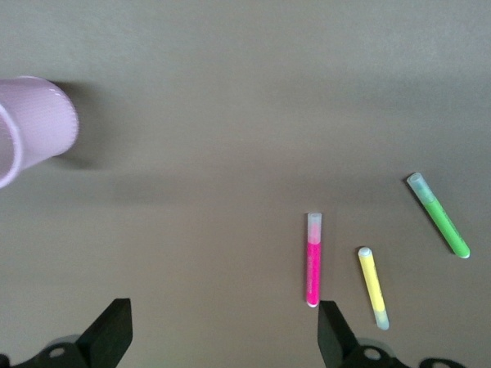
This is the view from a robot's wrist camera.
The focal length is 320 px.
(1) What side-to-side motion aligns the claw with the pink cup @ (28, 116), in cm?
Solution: left: 16.2 cm
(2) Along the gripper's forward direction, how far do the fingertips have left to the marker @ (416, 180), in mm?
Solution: 187 mm
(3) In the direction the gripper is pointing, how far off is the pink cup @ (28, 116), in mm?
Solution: 97 mm
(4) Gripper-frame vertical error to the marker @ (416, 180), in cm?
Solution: up: 6.7 cm
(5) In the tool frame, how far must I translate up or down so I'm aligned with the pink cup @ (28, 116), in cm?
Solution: up: 12.1 cm
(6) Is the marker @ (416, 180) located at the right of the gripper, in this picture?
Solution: yep
